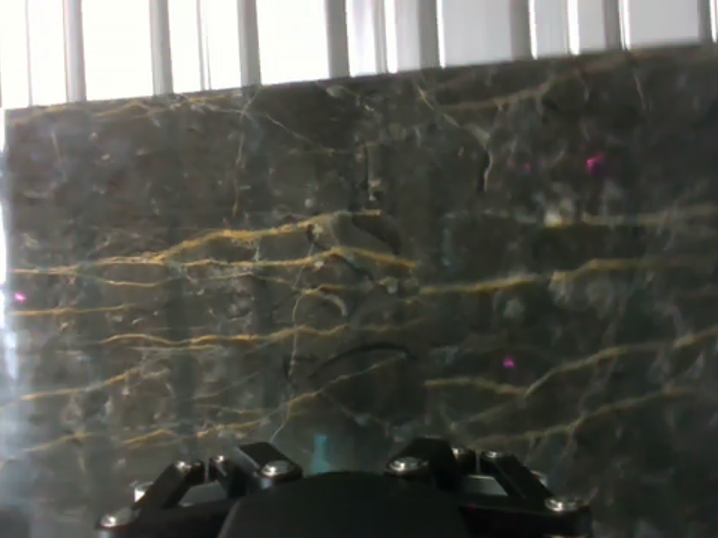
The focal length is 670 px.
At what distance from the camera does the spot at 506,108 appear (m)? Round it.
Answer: 0.30 m
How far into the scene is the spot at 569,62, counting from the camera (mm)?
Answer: 295 mm
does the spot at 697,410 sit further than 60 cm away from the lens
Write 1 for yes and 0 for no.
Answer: 0
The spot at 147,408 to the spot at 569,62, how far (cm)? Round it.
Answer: 24 cm
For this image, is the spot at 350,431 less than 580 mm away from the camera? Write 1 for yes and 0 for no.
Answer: 1
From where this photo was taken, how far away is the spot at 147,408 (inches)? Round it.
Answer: 12 in
